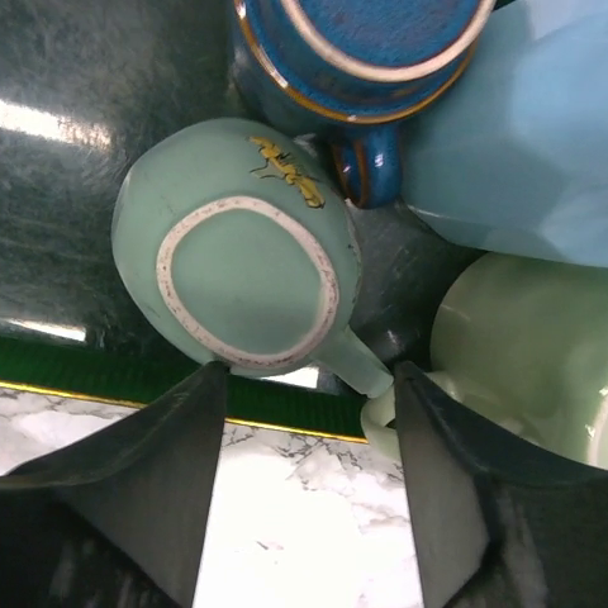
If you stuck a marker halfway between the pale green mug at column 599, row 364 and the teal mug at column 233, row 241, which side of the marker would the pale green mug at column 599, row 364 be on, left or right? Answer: Right.
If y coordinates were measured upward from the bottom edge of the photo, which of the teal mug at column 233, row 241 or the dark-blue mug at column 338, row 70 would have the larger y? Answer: The dark-blue mug.
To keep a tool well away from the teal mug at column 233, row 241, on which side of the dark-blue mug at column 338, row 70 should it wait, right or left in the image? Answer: Right.
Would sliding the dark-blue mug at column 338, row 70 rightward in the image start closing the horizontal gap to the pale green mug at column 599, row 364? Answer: Yes.
